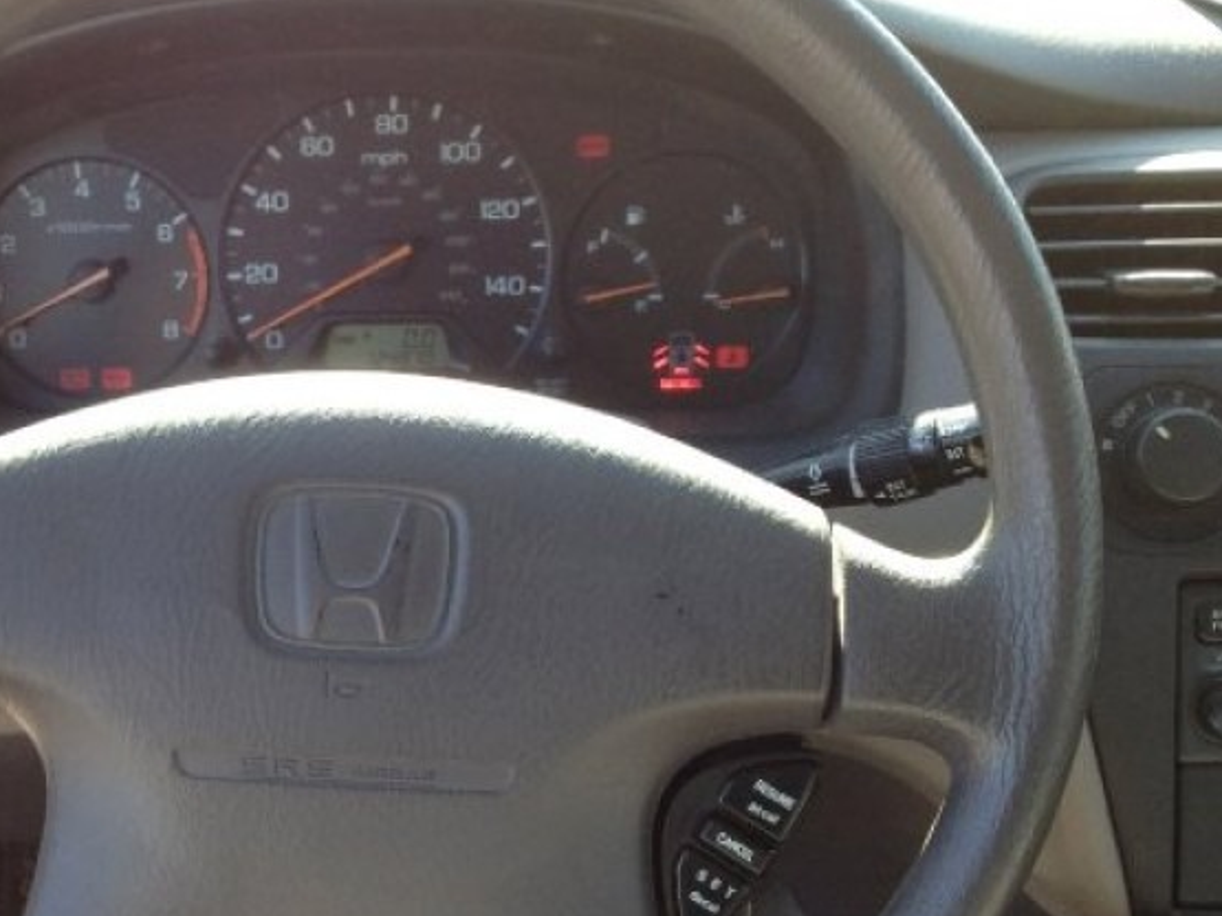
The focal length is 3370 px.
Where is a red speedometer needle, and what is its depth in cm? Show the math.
Pixel: (333, 291)
Edges: (247, 340), (415, 245)
Size in the image = sqrt((415 - 247)^2 + (340 - 245)^2) = 193 px
Physical size ≈ 6.8 cm
Distance = focal length * physical size / size in the image = 3370 * 6.8 / 193 = 118.7 cm
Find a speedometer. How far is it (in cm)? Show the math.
Pixel: (386, 243)
Edges: (223, 230), (549, 256)
Size in the image = sqrt((549 - 223)^2 + (256 - 230)^2) = 327 px
Physical size ≈ 11.5 cm
Distance = focal length * physical size / size in the image = 3370 * 11.5 / 327 = 118.5 cm
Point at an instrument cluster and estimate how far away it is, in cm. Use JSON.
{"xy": [384, 230], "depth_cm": 118.2}
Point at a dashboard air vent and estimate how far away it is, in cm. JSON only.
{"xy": [1168, 254], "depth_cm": 113.0}
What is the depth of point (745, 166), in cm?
118.3
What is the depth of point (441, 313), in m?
1.195
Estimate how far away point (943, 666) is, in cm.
93.7
